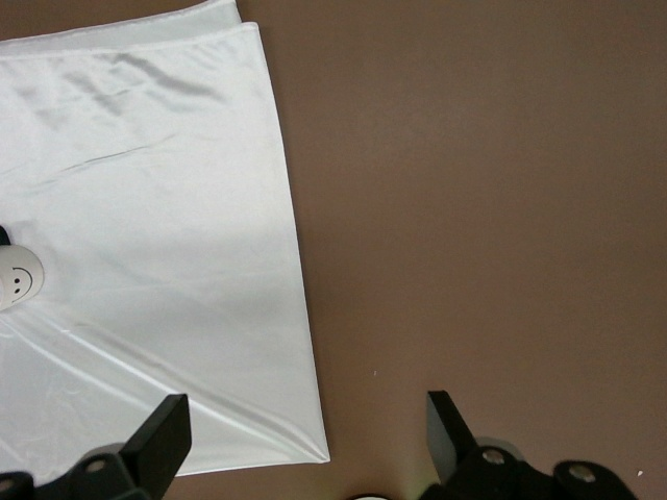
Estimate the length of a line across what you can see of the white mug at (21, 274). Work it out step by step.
True span ≈ 7.9 cm
Edges: (21, 247), (21, 301)
Apparent span = 301 - 247 = 54 px
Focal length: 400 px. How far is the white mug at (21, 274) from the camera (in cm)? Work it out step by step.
Distance from the camera = focal length * true span / apparent span = 400 * 7.9 / 54 = 58.5 cm
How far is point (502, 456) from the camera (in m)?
0.102
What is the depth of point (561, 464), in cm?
10.2
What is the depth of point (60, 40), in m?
0.545
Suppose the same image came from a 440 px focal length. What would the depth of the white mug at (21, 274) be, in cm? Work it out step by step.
Distance from the camera = focal length * true span / apparent span = 440 * 7.9 / 54 = 64.4 cm
